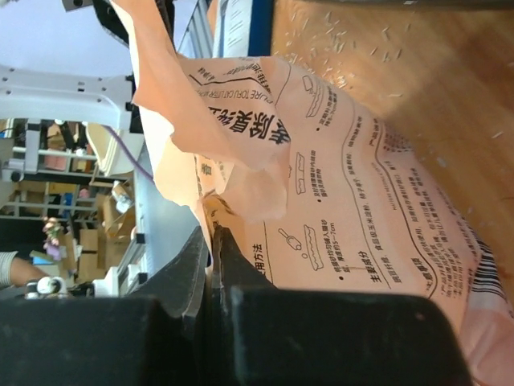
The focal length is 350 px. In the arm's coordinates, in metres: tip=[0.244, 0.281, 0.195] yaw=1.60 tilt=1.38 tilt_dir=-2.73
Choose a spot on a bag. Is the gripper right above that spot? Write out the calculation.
Bag: at (365, 237)
Where the gripper would land: (255, 236)
Error right in the picture ≈ 0.017 m
Error up in the picture ≈ 0.001 m
Picture right, in the arm's axes = (cos(yaw), sin(yaw)) = (cos(1.60), sin(1.60)) = (-0.029, 1.000)
Picture up, in the arm's axes = (-sin(yaw), cos(yaw)) = (-1.000, -0.029)
Move = error right * picture right + error up * picture up = 0.017 * (-0.029, 1.000) + 0.001 * (-1.000, -0.029) = (-0.001, 0.017) m
Goal = tip + move = (0.244, 0.281) + (-0.001, 0.017) = (0.243, 0.298) m
Distance to move = sqrt((-0.001)^2 + 0.017^2) = 0.017 m
Lined up (within 0.02 m)? 0.017 < 0.02, so yes
